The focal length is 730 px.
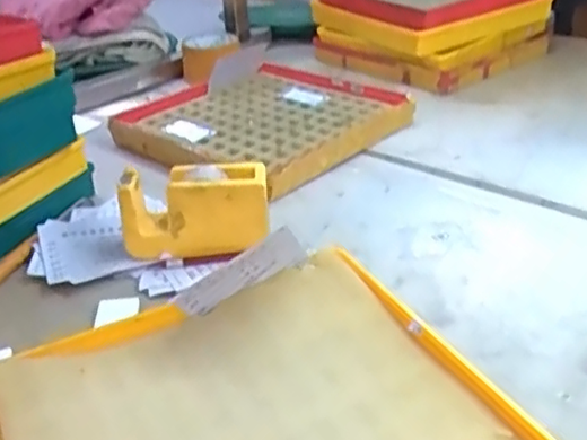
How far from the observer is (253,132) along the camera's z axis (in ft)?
2.911

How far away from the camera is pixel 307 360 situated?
47.5 centimetres

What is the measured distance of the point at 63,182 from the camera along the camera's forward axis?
2.401 ft

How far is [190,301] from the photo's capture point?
0.512m

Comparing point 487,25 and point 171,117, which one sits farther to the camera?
point 487,25

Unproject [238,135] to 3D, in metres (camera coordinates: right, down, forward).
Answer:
(-0.066, -0.101, 0.877)

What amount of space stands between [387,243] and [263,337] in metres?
0.219

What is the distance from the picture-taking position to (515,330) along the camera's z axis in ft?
1.820

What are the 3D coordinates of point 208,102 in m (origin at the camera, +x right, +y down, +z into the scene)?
(-0.113, -0.157, 0.969)

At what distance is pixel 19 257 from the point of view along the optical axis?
2.164ft

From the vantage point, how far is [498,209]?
0.725m

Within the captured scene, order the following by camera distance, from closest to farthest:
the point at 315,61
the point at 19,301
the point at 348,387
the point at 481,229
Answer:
the point at 348,387, the point at 19,301, the point at 481,229, the point at 315,61

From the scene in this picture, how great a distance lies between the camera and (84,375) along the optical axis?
18.59 inches

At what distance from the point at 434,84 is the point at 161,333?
0.640 m

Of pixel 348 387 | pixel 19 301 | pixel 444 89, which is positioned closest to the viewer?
pixel 348 387

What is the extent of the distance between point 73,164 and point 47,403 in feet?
1.156

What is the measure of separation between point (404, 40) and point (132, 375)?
2.275 ft

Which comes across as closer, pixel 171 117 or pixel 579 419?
pixel 579 419

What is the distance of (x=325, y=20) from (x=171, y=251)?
611mm

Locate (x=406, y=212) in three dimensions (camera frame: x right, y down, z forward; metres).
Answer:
(0.113, -0.007, 0.723)

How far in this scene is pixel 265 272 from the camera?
1.755 ft

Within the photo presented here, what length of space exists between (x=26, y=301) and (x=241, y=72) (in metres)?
0.521

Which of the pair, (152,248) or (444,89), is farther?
(444,89)
